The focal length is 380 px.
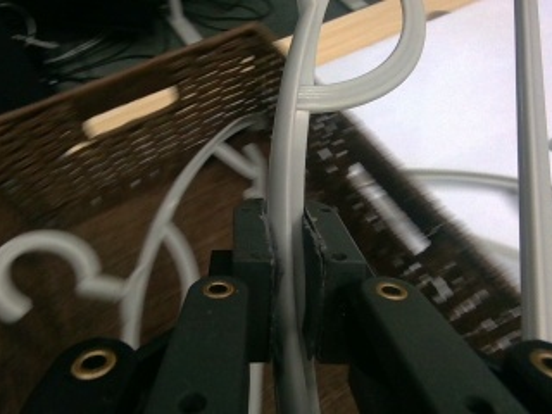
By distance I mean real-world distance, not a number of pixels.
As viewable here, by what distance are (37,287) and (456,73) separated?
20.14 inches

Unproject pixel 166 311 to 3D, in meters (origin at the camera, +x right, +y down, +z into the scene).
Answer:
(-0.090, 0.085, 0.300)

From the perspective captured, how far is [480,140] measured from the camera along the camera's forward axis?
1.383ft

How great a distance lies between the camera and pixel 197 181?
366mm

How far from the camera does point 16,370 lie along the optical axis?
19.8 cm

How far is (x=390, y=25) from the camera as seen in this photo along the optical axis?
562 mm

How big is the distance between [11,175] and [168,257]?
0.144 metres

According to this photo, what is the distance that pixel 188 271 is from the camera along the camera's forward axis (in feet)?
0.957

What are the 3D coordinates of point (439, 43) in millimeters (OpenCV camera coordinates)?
(216, -217, 512)

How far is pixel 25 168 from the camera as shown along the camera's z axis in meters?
0.293

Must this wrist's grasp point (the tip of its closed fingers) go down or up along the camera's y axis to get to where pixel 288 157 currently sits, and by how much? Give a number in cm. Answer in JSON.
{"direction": "up", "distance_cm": 2.1}

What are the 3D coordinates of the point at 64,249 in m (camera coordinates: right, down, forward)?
(-0.146, 0.029, 0.248)

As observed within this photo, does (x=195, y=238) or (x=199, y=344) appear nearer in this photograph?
(x=199, y=344)

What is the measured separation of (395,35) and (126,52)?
52.95 inches

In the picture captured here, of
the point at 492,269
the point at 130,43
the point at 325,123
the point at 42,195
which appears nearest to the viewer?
the point at 492,269

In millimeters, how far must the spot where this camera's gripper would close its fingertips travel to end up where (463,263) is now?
158

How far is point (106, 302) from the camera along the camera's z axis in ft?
1.000

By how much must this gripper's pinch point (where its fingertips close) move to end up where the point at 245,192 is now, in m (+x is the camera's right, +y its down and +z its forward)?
(-0.031, -0.022, 0.246)

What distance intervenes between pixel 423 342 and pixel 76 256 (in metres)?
0.249

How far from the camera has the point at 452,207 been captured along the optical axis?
1.226 feet

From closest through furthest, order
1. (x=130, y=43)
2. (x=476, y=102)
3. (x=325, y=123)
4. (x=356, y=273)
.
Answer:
(x=356, y=273) < (x=325, y=123) < (x=476, y=102) < (x=130, y=43)

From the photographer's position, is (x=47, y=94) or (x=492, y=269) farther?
(x=47, y=94)

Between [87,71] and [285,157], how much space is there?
1630 millimetres

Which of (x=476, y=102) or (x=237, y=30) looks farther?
(x=476, y=102)

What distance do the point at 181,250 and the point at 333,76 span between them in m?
0.306

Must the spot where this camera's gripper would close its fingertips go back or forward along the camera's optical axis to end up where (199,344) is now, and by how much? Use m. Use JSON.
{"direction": "back", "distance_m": 0.057}

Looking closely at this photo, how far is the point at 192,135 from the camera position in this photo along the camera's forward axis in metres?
0.372
